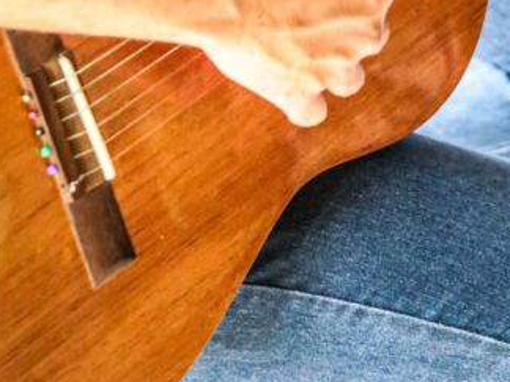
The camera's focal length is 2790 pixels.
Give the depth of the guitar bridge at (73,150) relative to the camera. Estimated at 72.4 inches.
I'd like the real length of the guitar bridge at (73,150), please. About 6.7 inches.
